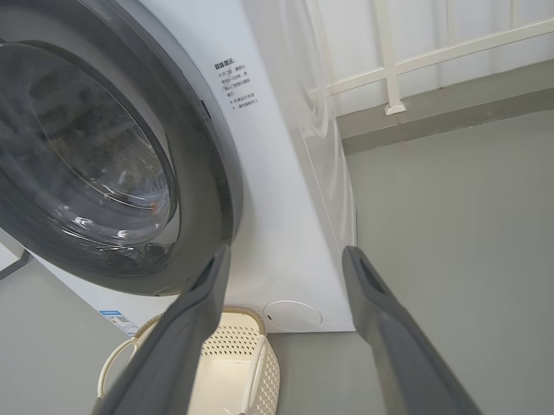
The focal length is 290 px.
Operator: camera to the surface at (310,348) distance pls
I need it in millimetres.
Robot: 509 millimeters
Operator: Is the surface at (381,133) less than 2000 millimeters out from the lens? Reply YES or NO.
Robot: YES
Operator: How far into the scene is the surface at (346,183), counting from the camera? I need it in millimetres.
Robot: 655 millimeters
